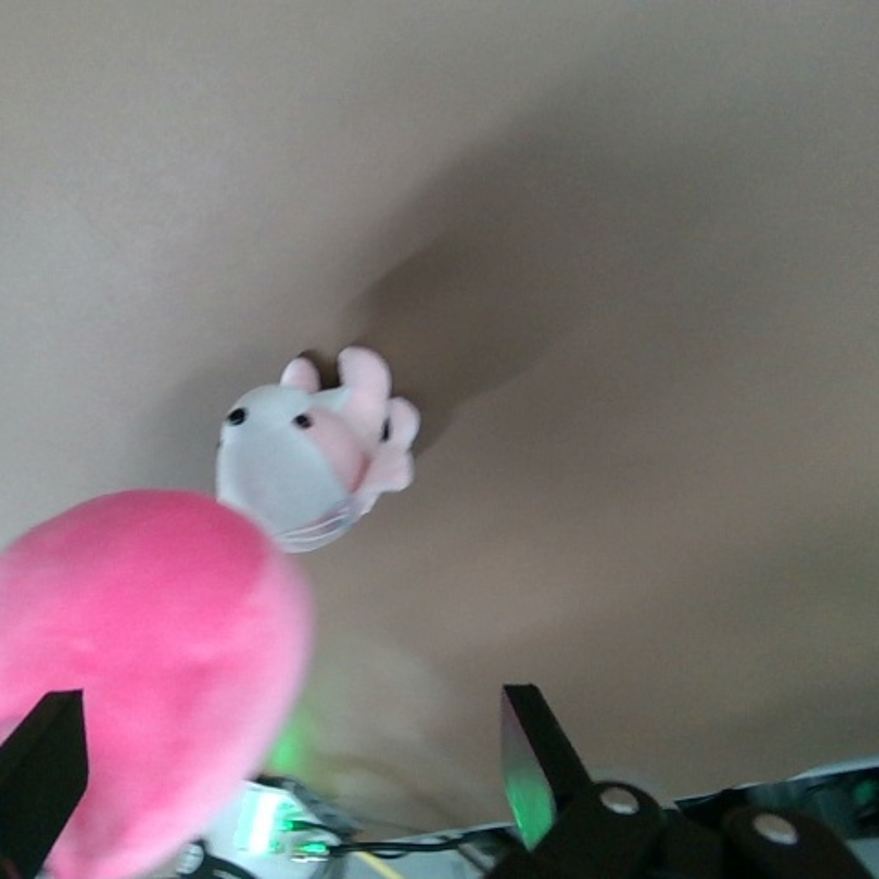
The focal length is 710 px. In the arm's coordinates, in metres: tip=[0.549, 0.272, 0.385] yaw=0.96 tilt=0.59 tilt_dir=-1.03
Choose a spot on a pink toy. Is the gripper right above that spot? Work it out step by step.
Pink toy: at (151, 603)
Spot straight below the gripper: (470, 187)
Gap right in the picture ≈ -0.069 m
Gap up in the picture ≈ -0.043 m
Picture right, in the arm's axes = (cos(yaw), sin(yaw)) = (cos(0.96), sin(0.96)) = (0.574, 0.819)
Picture up, in the arm's axes = (-sin(yaw), cos(yaw)) = (-0.819, 0.574)
Move = gap right * picture right + gap up * picture up = -0.069 * (0.574, 0.819) + (-0.043) * (-0.819, 0.574) = (-0.004, -0.081) m
New position = tip + move = (0.549, 0.272) + (-0.004, -0.081) = (0.545, 0.191) m
Length of the move = sqrt((-0.004)^2 + (-0.081)^2) = 0.081 m
Lined up (within 0.02 m)? 0.081 >= 0.02, so no
